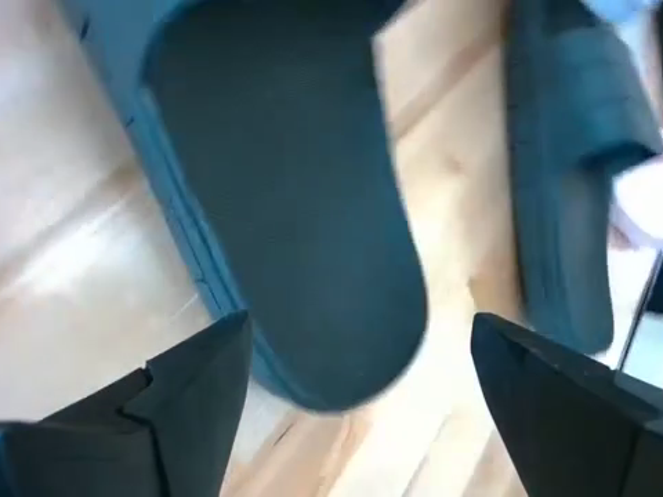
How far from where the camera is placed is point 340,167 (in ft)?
0.514

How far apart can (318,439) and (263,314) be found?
7.3 centimetres

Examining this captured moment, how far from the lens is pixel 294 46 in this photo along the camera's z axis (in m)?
0.146

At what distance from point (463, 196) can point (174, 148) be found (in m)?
0.165

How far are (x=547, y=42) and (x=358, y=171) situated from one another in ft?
0.527

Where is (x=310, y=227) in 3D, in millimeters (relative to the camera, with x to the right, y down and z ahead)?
(-7, -7, 148)

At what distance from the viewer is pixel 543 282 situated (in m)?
0.261

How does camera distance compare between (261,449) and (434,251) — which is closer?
(261,449)

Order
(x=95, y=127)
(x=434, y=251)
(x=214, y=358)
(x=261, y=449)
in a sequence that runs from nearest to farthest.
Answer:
(x=214, y=358) < (x=95, y=127) < (x=261, y=449) < (x=434, y=251)

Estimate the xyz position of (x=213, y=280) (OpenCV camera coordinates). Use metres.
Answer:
(-0.034, 0.009, 0.130)

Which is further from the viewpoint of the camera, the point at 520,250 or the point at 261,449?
the point at 520,250

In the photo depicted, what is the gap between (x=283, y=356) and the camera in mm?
137

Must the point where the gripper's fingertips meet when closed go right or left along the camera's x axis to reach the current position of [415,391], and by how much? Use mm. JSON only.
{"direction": "right", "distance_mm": 32}

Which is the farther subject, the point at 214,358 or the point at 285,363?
the point at 285,363

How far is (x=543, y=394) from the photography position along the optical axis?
0.078 metres

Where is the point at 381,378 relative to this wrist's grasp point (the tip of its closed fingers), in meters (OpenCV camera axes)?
(0.010, 0.027, 0.051)

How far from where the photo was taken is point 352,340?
0.154 meters

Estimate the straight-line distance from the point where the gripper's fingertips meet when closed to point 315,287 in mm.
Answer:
41

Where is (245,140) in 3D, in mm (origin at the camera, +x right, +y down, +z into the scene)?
(-26, -33, 135)

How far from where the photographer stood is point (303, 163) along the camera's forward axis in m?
0.147

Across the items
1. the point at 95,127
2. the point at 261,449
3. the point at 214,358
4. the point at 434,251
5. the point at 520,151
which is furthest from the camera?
the point at 520,151

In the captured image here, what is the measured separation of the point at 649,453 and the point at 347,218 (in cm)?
11.3

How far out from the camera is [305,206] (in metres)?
0.147

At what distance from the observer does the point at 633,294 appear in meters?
0.440

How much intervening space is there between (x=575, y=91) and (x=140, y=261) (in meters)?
0.230

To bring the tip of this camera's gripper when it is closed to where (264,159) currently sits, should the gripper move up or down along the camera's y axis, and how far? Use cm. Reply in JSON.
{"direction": "up", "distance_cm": 4.8}
